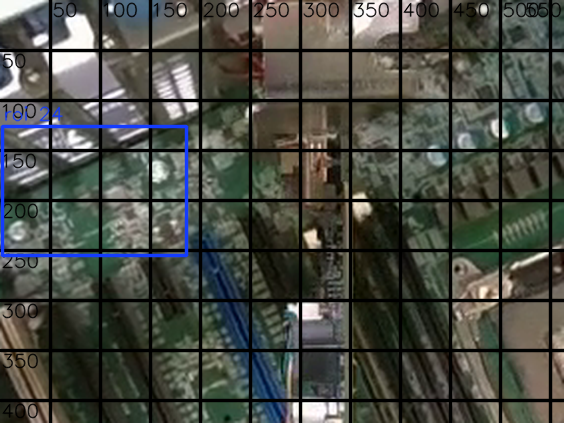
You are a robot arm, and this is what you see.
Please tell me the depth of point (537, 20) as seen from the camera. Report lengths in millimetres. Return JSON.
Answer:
{"answer_mm": 316}
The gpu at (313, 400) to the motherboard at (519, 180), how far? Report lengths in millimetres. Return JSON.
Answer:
{"answer_mm": 187}
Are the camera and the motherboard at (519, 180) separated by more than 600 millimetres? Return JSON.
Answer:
{"answer": false}
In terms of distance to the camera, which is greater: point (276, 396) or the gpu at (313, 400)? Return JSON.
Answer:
{"answer": "point (276, 396)"}
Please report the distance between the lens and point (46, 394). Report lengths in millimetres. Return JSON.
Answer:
{"answer_mm": 289}
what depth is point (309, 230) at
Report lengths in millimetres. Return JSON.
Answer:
{"answer_mm": 307}
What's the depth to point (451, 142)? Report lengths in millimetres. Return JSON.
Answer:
{"answer_mm": 310}
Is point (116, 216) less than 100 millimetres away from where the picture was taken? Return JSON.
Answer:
{"answer": false}
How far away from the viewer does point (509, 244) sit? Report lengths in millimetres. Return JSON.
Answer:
{"answer_mm": 310}
